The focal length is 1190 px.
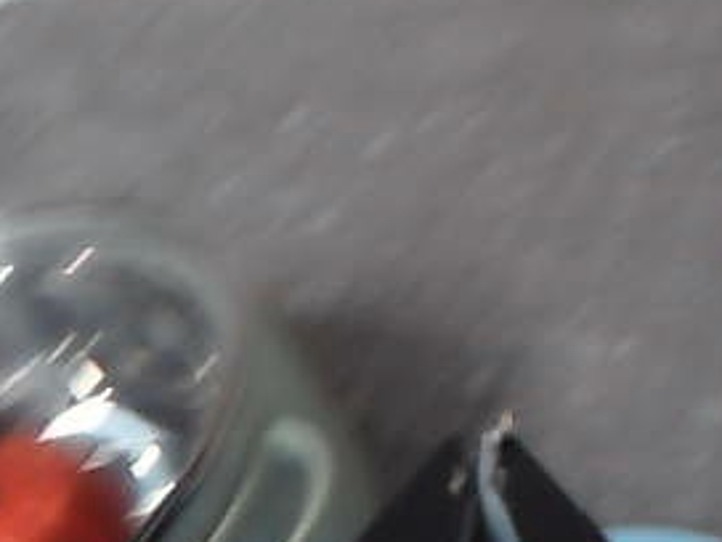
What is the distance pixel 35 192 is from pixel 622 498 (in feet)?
1.624

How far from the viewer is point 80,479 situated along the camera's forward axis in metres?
0.455

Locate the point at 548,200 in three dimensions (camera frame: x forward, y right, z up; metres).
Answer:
(0.611, 0.097, 0.036)

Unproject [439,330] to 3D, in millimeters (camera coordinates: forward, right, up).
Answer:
(573, 38, -29)

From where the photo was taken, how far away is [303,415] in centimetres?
41.3

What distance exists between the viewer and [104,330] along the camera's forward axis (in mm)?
509

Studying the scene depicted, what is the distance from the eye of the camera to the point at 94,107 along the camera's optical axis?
0.881 m

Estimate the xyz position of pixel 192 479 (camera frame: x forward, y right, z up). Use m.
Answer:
(0.368, -0.050, -0.062)

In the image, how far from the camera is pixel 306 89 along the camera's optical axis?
788 millimetres

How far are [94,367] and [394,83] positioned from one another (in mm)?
310

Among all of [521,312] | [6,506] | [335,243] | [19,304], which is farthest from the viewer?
[335,243]

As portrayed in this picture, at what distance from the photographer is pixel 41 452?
1.514ft

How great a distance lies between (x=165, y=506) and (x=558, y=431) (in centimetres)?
19.9

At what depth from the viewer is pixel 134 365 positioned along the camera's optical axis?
51.3cm

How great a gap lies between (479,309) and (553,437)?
0.306 ft

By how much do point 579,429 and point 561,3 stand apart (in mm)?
343

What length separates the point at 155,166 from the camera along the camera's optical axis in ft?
2.583

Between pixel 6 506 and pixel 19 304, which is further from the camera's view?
pixel 19 304

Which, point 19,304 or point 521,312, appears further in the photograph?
point 521,312

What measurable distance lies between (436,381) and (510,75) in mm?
237

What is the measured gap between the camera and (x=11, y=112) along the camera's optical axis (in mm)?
923

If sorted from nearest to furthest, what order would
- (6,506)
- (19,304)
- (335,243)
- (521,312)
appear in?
1. (6,506)
2. (19,304)
3. (521,312)
4. (335,243)
